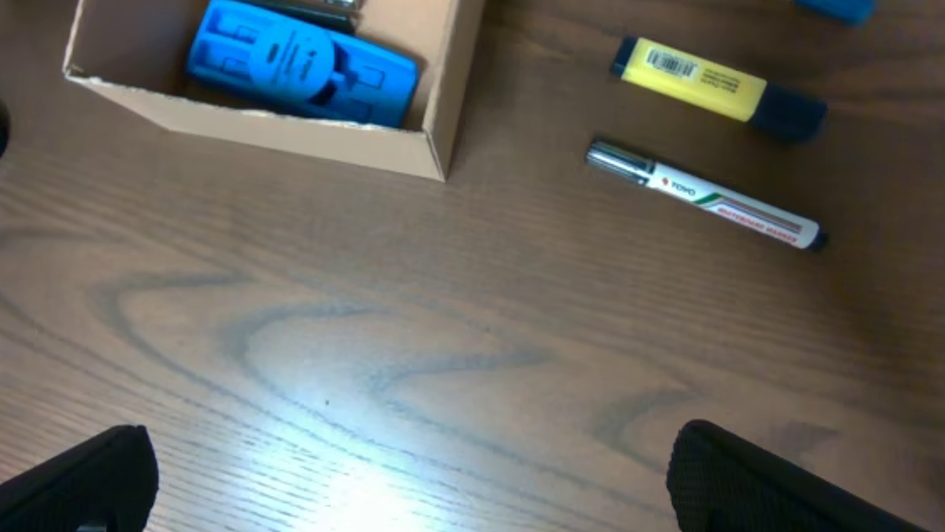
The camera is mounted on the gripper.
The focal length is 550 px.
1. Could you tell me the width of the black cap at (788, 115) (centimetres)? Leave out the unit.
2.4
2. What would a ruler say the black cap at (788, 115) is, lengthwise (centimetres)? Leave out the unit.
3.4
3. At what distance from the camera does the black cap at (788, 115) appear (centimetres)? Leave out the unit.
30.1
